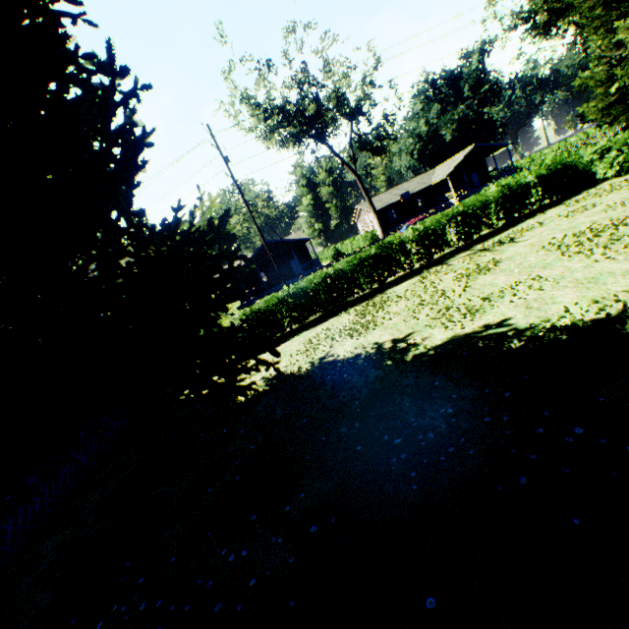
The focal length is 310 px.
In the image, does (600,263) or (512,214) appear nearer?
(600,263)

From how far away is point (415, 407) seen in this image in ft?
17.9

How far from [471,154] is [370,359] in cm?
4868

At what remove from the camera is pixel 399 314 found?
10.6 meters

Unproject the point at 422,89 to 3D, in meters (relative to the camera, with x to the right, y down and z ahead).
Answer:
(21.02, -43.87, 61.44)

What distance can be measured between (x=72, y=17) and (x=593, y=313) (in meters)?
12.5

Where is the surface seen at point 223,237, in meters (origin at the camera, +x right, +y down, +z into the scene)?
(-1.81, -1.54, 6.26)

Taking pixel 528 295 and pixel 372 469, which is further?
pixel 528 295

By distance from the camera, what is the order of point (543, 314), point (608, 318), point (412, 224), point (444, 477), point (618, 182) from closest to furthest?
point (444, 477)
point (608, 318)
point (543, 314)
point (618, 182)
point (412, 224)

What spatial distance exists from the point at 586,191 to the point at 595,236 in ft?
30.3

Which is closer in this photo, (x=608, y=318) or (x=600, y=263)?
(x=608, y=318)

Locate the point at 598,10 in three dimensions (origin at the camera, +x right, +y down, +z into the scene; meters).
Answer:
(15.40, -16.52, 17.08)

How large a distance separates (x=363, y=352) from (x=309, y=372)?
1723 mm

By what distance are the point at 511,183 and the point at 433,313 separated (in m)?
12.2

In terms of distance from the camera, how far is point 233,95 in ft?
97.1

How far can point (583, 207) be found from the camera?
12906mm

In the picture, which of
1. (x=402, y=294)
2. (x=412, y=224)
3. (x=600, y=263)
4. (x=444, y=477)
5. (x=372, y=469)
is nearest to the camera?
(x=444, y=477)

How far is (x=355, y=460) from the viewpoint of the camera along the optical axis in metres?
4.80

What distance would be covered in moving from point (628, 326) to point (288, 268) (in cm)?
4143

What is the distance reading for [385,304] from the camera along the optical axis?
41.6 ft

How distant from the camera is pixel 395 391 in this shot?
20.2ft

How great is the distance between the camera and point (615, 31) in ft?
53.8

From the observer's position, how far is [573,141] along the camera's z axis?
41562 millimetres
